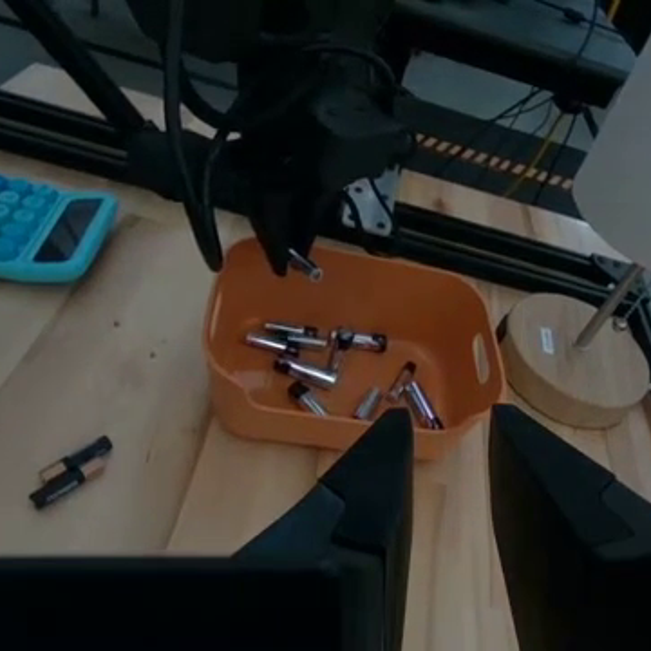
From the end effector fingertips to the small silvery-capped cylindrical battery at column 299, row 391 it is 0.34 metres.
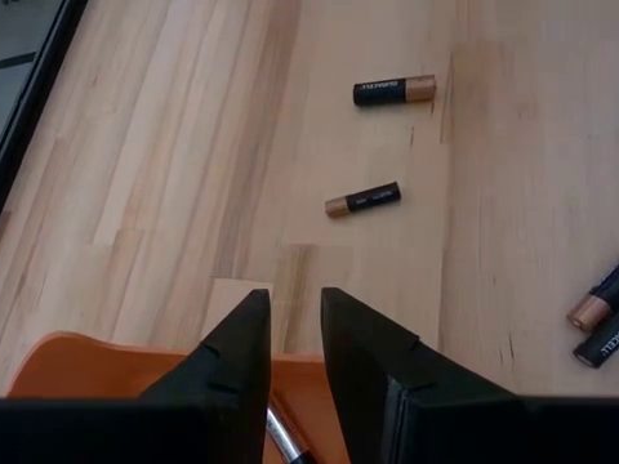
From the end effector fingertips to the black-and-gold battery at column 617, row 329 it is 0.16 metres.
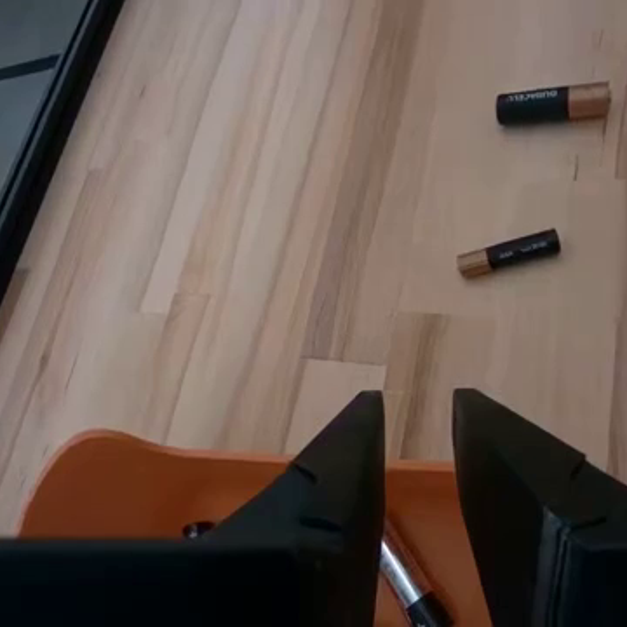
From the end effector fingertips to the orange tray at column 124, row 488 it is 0.16 metres.
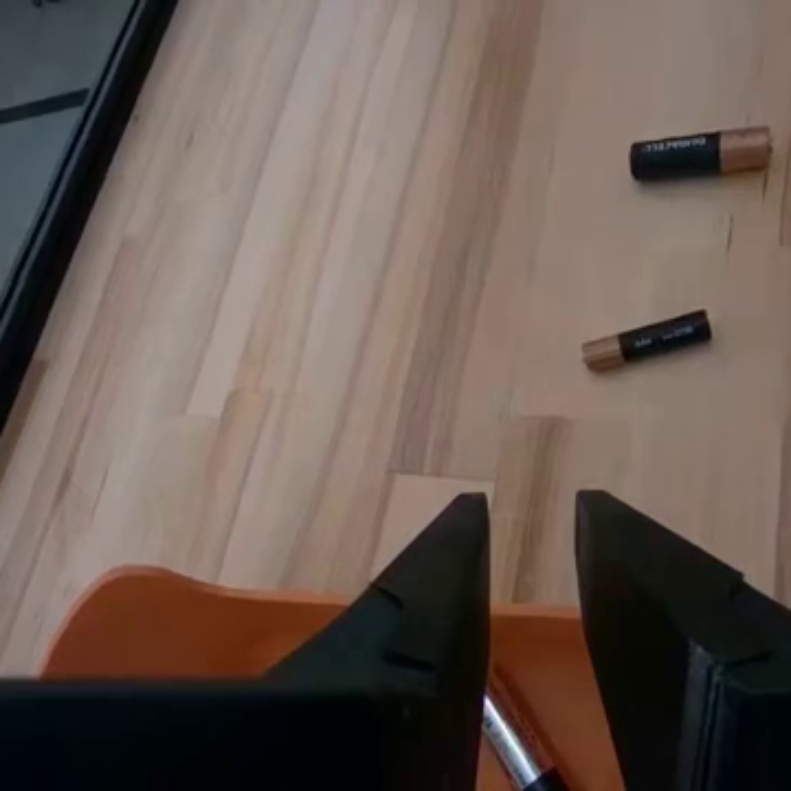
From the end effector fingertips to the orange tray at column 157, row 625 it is 0.16 metres.
